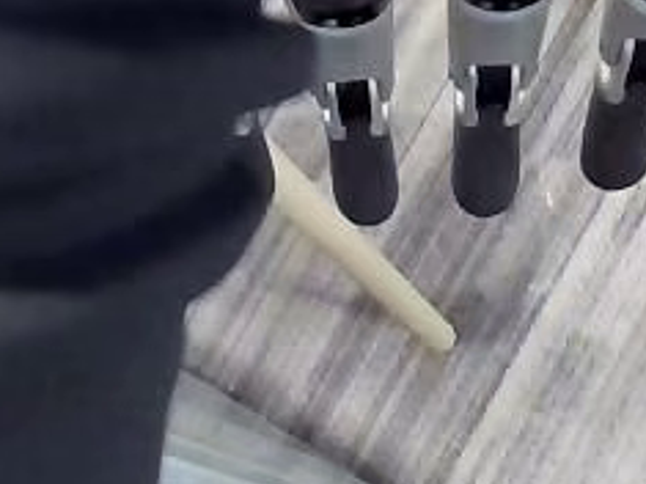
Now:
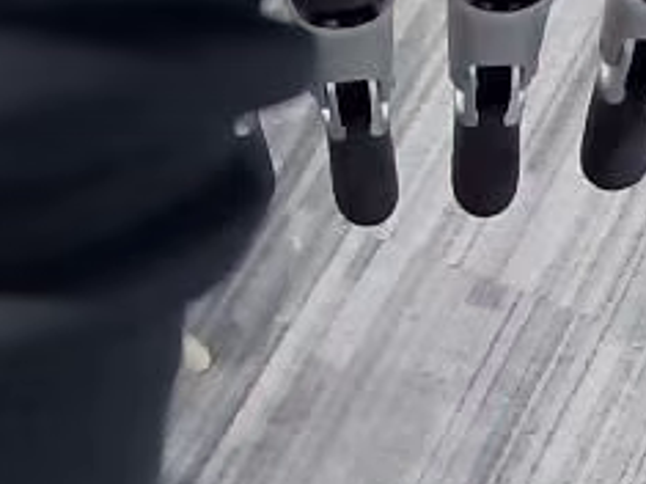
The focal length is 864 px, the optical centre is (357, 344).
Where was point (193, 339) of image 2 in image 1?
[433, 312]
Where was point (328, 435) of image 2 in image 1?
[607, 427]
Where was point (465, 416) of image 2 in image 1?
out of view
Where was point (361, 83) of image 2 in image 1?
on the gripper
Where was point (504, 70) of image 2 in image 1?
on the gripper
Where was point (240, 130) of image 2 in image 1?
on the gripper
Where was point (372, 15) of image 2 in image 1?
on the gripper
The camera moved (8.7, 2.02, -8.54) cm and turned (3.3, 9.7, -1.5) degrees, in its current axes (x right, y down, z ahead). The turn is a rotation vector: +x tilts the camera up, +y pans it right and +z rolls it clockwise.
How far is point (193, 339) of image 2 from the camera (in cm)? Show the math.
Same point in image 1: (433, 312)
Lens distortion: small
Without the rotation = (433, 312) rotated by (-3.3, -9.7, 1.5) degrees = (287, 362)
Disparity in x = 287 - 193 = 94 px
Pixels from centre = 287 - 357 = -70 px
Depth = (focal length · move right - pixels from centre · move ahead) / disparity = (864 · 8.7 - (-70) · (-8.54)) / 94 = (7516.8 - 597.8) / 94 = 6919 / 94 = 73.6 cm
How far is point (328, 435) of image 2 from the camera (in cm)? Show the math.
Same point in image 1: (607, 427)
Lens distortion: small
Without the rotation = (607, 427) rotated by (-3.3, -9.7, 1.5) degrees = (453, 479)
Disparity in x = 453 - 328 = 125 px
Pixels from centre = 453 - 357 = 96 px
Depth = (focal length · move right - pixels from centre · move ahead) / disparity = (864 · 8.7 - 96 · (-8.54)) / 125 = (7516.8 - (-819.84)) / 125 = 8336.64 / 125 = 66.7 cm
